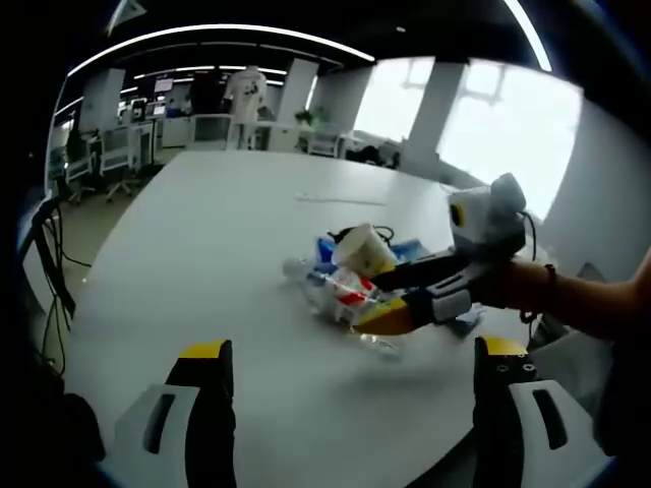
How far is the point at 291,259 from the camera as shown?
323 mm

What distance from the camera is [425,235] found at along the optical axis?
56.1cm

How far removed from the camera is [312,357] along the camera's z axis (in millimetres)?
206

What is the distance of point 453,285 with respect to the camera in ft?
0.50

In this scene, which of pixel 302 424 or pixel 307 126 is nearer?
pixel 302 424

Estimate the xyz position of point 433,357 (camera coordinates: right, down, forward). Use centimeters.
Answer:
(11.2, 13.8, 24.0)

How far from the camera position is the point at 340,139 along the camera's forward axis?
309.4cm

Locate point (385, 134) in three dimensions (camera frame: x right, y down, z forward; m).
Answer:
(0.658, -2.048, 3.382)

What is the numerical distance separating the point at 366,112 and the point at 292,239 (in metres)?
4.30

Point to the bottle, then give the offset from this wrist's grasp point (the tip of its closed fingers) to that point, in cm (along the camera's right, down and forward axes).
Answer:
(336,296), offset (-1.0, -0.2, 10.6)

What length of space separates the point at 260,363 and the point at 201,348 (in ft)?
0.40

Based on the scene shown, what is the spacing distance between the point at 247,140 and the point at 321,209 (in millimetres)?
2484

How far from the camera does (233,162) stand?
0.69 meters

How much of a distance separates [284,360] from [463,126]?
304.6 cm

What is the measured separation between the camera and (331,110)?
4545 mm

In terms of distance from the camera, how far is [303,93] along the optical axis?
13.995 feet

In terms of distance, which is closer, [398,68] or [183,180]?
[183,180]

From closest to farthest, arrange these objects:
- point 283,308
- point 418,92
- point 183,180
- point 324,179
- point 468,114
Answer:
point 283,308 → point 183,180 → point 324,179 → point 468,114 → point 418,92
